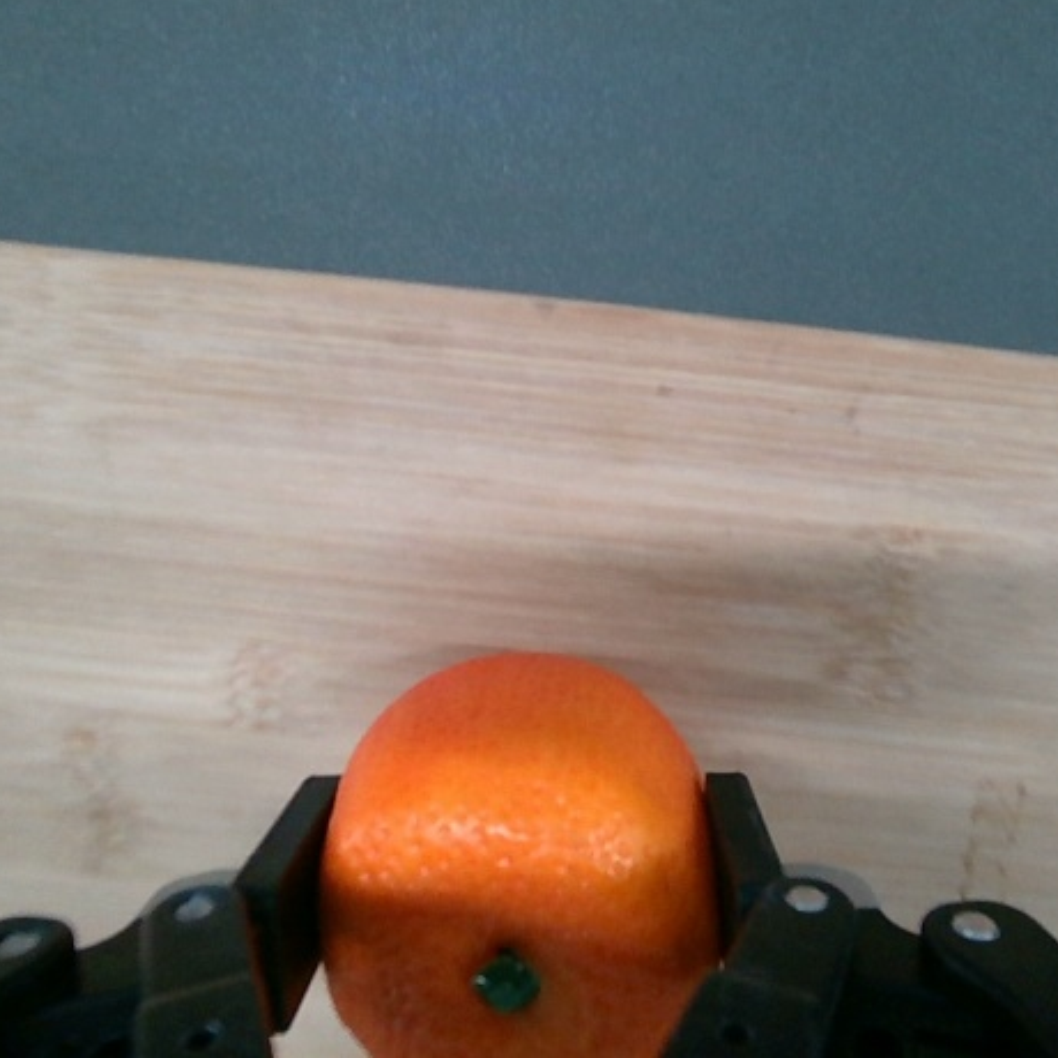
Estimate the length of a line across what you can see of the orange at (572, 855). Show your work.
True span ≈ 5.6 cm
Edge pixels: (325, 855), (709, 855)
Apparent span = 709 - 325 = 384 px
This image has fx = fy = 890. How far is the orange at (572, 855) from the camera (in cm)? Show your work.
Depth = focal length * true span / apparent span = 890 * 5.6 / 384 = 13.0 cm
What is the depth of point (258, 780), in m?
0.186
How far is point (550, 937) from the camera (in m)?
0.120
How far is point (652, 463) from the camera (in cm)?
17.0
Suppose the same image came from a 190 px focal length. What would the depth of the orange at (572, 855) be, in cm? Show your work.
Depth = focal length * true span / apparent span = 190 * 5.6 / 384 = 2.8 cm
